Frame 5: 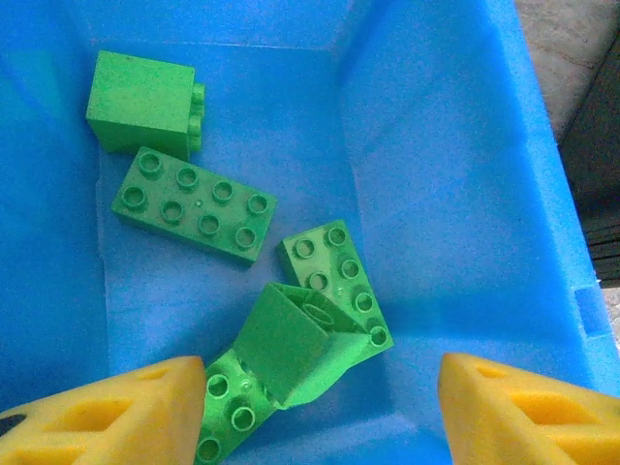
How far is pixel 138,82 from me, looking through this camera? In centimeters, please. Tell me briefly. About 15.6 centimetres.
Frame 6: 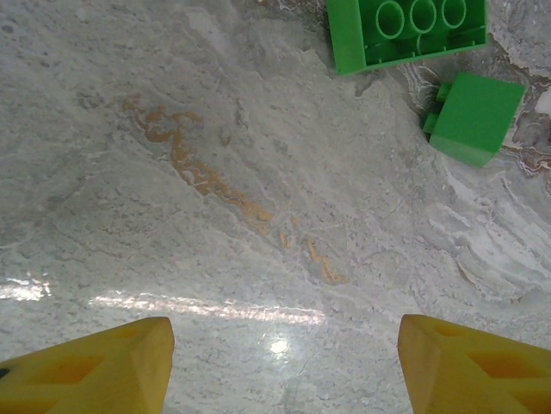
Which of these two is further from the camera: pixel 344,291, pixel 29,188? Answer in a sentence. Pixel 344,291 is further away.
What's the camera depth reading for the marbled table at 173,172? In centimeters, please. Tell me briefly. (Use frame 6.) Roughly 12.7 centimetres from the viewpoint.
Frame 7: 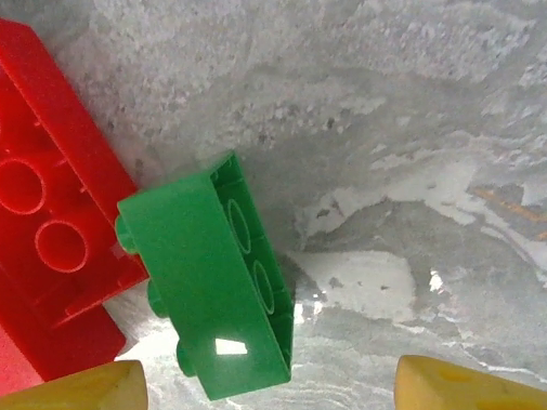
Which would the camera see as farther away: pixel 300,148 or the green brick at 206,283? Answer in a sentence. That would be pixel 300,148.
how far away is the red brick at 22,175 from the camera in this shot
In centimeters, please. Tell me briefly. Approximately 9.4 centimetres.
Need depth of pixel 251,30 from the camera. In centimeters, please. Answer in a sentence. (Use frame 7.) Its depth is about 10.0 centimetres.
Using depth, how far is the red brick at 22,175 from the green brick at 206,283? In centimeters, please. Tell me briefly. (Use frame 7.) roughly 5.0 centimetres
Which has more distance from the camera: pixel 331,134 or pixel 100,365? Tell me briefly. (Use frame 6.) Pixel 331,134, by depth.
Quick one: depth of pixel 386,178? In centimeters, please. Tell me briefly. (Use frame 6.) Around 16.4 centimetres.
